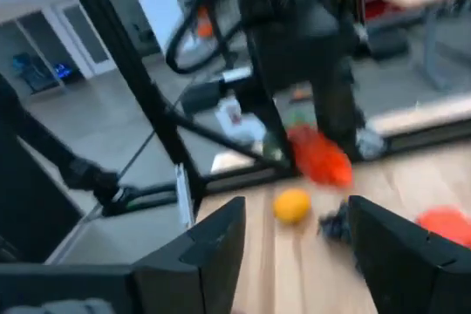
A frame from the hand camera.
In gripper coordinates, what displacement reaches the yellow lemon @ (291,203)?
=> right by 0.031 m; down by 0.205 m; forward by 0.363 m
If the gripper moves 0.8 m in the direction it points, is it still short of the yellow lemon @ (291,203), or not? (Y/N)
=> N
